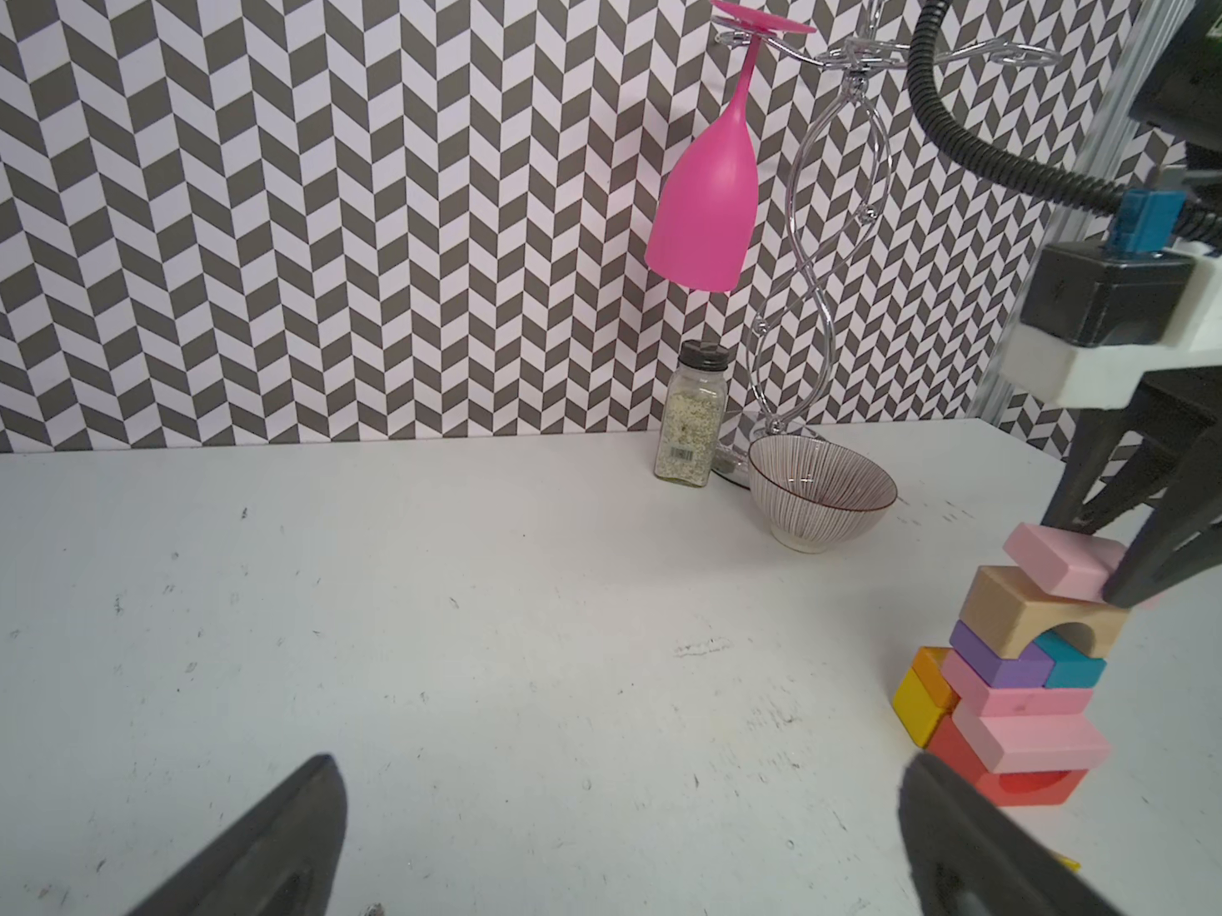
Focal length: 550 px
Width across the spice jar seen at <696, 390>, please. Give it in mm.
approx. 51 millimetres
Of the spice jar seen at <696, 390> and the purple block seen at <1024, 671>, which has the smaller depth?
the purple block
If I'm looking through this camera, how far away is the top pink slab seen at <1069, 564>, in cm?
approx. 24 centimetres
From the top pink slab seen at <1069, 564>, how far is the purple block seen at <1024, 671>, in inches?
approx. 2 inches
